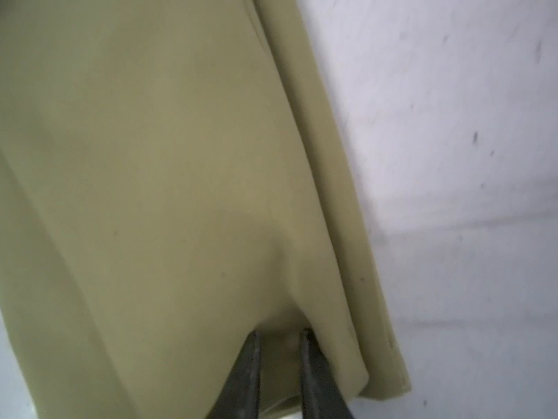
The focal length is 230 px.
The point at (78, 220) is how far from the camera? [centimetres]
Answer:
11.7 centimetres.
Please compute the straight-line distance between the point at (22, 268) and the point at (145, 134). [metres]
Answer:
0.106 metres.
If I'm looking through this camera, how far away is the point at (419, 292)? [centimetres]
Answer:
8.8 centimetres.
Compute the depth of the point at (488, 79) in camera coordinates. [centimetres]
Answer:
8.3 centimetres.
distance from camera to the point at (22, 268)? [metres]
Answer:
0.128 metres.
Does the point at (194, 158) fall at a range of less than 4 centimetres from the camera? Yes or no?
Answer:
No.
